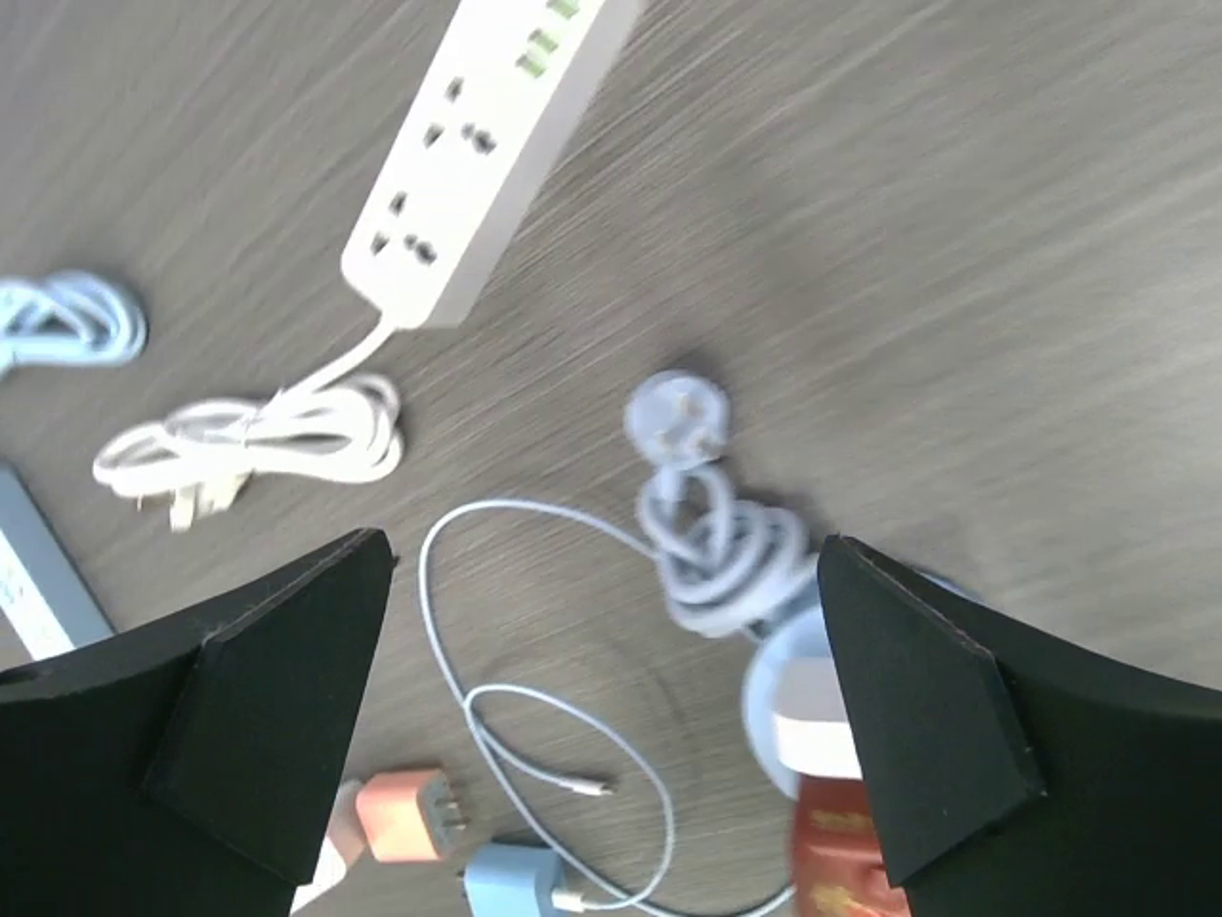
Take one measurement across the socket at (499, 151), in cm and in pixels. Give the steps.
Physical size ≈ 5.6 cm
Edges: (414, 102), (545, 178)
Size in the image = √((545 − 414)² + (178 − 102)²) = 151 px
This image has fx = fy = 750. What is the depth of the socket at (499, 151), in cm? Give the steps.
Distance = focal length × physical size / size in the image = 750 × 5.6 / 151 = 27.8 cm
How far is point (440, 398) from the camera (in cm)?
34.7
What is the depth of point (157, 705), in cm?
7.3
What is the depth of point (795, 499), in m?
0.295
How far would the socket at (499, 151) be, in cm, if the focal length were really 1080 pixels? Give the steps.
Distance = focal length × physical size / size in the image = 1080 × 5.6 / 151 = 40.1 cm
